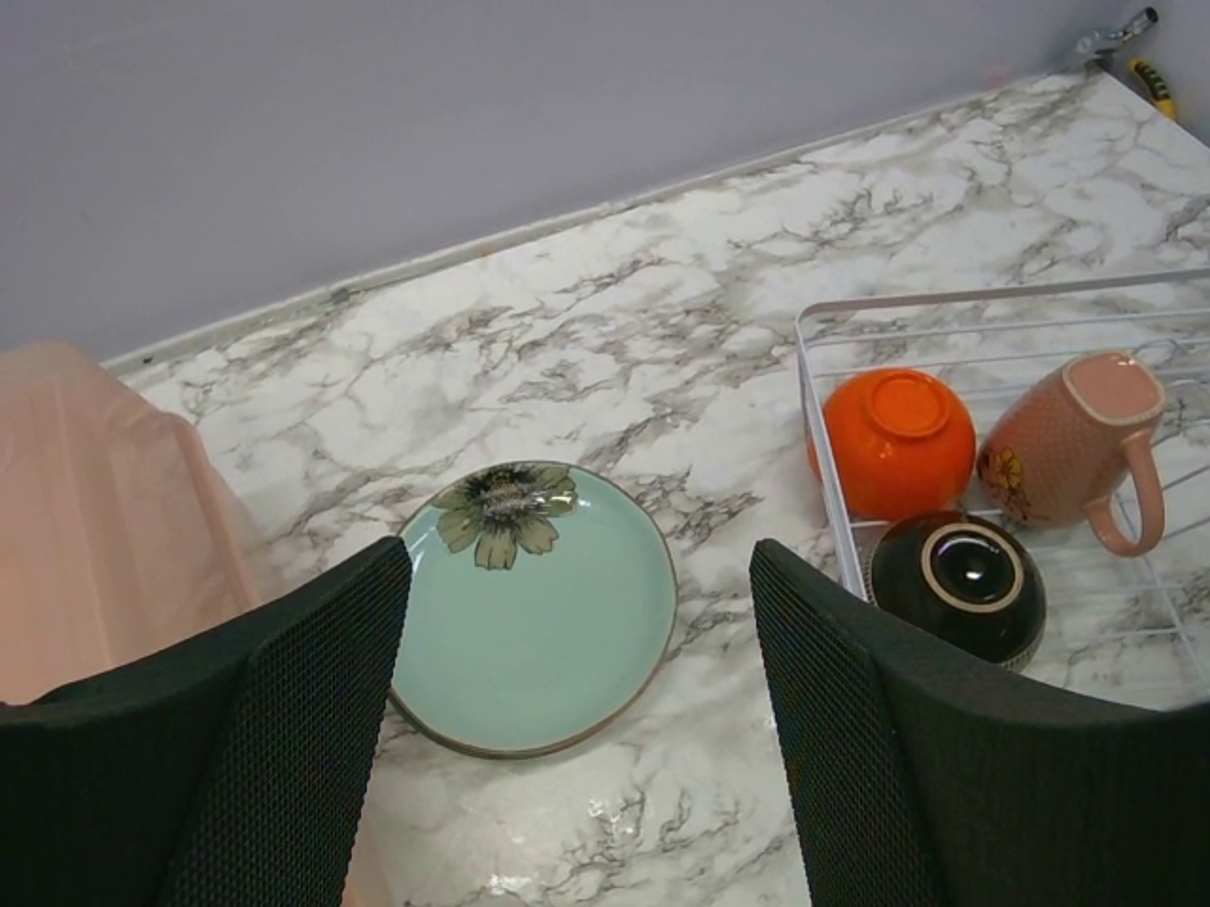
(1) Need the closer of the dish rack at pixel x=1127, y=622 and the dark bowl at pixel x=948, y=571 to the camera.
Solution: the dark bowl
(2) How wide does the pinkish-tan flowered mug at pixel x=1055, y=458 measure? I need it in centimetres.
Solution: about 9.7 centimetres
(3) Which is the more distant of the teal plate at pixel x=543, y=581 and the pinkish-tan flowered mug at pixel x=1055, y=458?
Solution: the teal plate
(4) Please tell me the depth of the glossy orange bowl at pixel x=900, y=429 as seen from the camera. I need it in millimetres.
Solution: about 461 millimetres
